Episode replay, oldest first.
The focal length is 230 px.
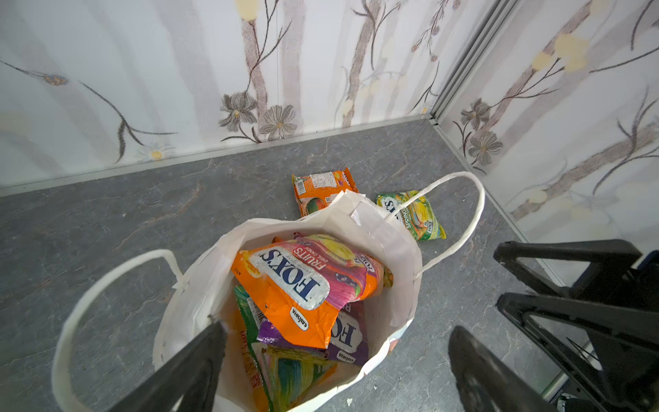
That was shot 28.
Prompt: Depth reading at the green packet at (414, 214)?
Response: 55.0 cm

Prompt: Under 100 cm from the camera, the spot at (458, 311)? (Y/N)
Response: Y

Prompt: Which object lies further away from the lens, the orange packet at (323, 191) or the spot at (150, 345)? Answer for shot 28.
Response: The orange packet at (323, 191)

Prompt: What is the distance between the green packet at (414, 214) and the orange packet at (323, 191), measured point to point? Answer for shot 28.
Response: 22.2 cm

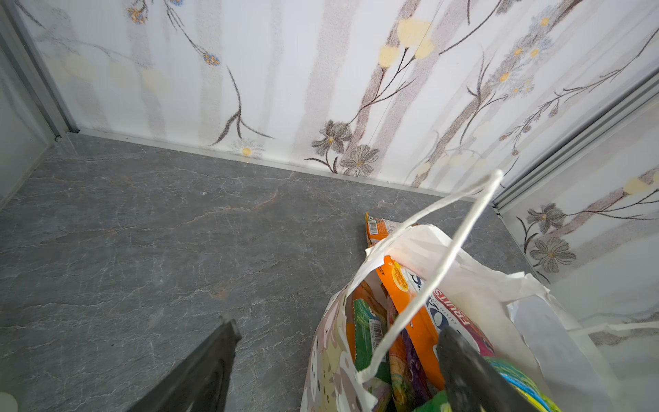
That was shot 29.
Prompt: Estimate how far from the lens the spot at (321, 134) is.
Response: 54.1 cm

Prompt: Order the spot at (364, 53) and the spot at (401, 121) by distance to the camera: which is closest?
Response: The spot at (364, 53)

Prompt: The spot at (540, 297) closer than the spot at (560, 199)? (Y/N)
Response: Y

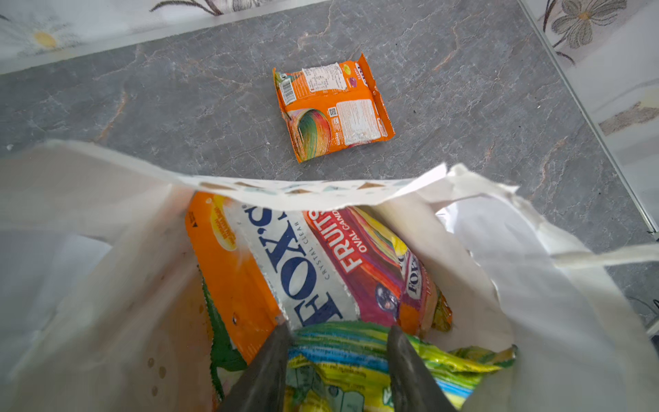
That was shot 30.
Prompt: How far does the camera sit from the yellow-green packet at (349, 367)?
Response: 9.1 cm

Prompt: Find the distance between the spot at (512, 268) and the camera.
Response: 10.8 cm

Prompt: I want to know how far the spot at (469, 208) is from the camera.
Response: 10.5 cm

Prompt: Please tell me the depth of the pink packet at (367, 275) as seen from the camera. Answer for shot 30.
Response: 12.1 cm

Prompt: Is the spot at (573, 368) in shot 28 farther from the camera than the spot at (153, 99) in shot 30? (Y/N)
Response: N

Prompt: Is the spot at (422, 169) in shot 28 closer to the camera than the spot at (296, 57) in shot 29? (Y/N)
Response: N

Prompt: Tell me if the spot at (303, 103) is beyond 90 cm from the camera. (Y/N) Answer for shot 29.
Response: N

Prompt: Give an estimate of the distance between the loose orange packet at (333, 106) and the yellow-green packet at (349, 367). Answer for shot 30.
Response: 30.4 cm

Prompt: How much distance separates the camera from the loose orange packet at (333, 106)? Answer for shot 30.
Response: 32.8 cm

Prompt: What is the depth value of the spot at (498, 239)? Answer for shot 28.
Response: 61.9 cm

